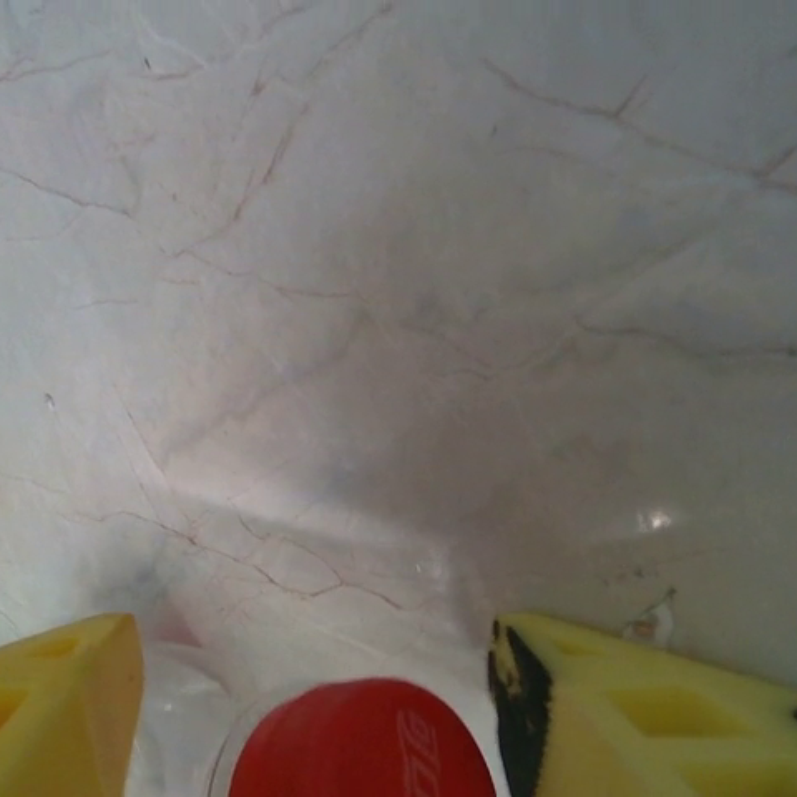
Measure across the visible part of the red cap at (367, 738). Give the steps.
Real span: about 3.2 cm
Opposite edges: (249, 738), (472, 738)
Span in the image = 472 - 249 = 223 px
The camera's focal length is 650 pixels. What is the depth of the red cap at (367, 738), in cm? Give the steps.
Distance from the camera = focal length * real span / span in the image = 650 * 3.2 / 223 = 9.3 cm
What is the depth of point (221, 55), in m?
0.095
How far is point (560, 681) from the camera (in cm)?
6.9
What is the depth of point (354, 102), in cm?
8.3
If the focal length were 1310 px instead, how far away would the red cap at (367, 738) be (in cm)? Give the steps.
Distance from the camera = focal length * real span / span in the image = 1310 * 3.2 / 223 = 18.8 cm
